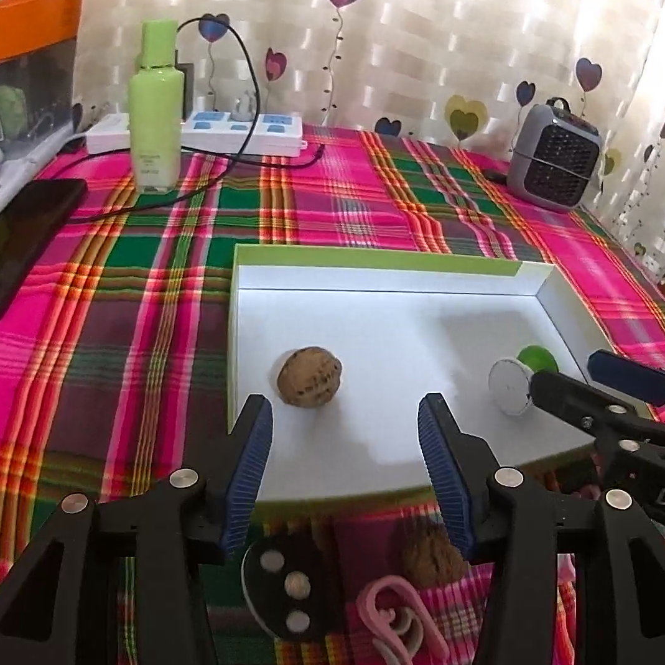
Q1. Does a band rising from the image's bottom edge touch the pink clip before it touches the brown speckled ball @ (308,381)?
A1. Yes.

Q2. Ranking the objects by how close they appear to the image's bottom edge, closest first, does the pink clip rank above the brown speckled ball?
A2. Yes.

